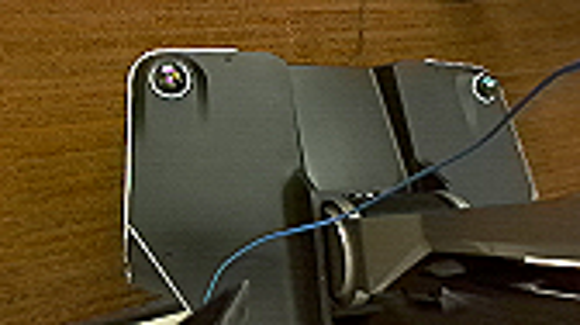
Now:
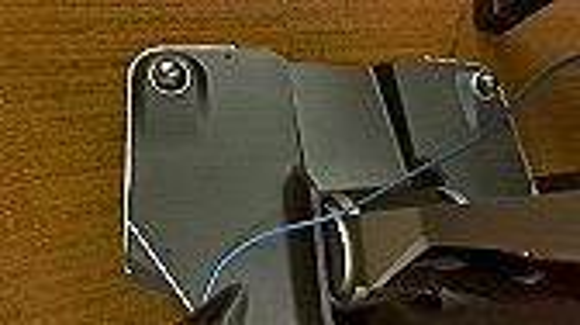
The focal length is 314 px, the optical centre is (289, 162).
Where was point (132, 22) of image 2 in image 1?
[133, 25]
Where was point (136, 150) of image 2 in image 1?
[136, 153]
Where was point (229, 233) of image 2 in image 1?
[229, 236]
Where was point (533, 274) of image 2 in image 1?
[534, 281]
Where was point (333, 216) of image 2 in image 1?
[333, 219]
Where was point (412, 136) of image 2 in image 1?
[412, 137]
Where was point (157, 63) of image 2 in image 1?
[157, 67]
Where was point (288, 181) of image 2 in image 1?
[288, 184]
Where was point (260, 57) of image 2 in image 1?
[260, 60]
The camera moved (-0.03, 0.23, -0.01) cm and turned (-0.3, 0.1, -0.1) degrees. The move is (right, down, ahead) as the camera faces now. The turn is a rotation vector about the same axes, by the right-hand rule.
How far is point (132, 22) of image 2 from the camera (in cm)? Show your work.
Same point in image 1: (133, 25)
Lens distortion: small
Corrected for the turn = (133, 25) rotated by (0.3, -0.1, 0.1) degrees = (132, 23)
Parallax in y = 23 - 22 = 1 px, too small to triangulate
Depth by eye ≈ 72.0 cm
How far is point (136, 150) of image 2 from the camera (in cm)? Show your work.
Same point in image 1: (136, 153)
Lens distortion: small
Corrected for the turn = (136, 153) rotated by (0.3, -0.1, 0.1) degrees = (135, 151)
Parallax in x = 135 - 136 = -1 px, too small to triangulate
Depth by eye ≈ 39.9 cm
